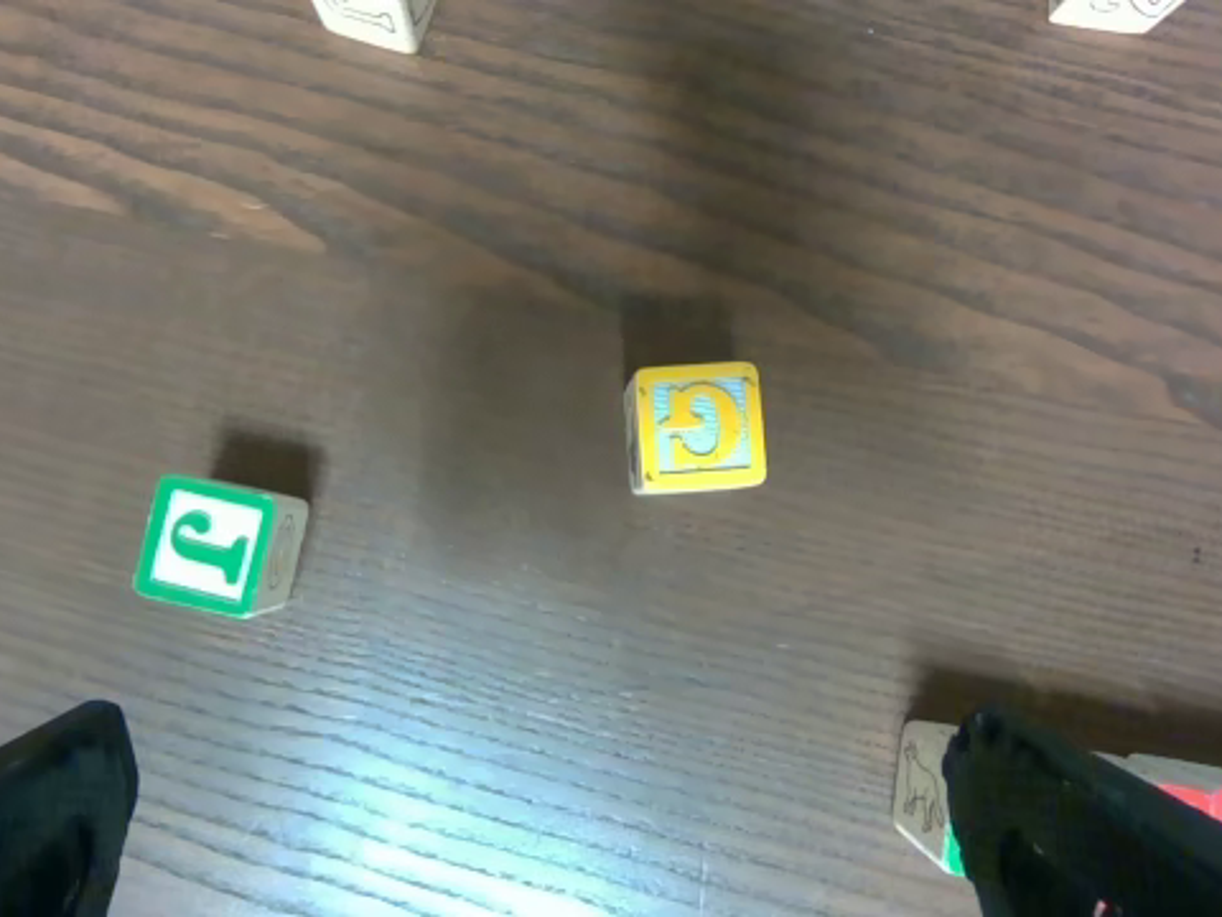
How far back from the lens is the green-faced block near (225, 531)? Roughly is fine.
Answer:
Depth: 20 cm.
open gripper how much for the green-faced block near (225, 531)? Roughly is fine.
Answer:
That'd be about 4 cm.
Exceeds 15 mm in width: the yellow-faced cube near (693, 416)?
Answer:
Yes
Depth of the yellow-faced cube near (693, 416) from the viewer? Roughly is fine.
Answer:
That's 20 cm.
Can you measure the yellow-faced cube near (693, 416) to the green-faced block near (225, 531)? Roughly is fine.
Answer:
Just about 12 cm.
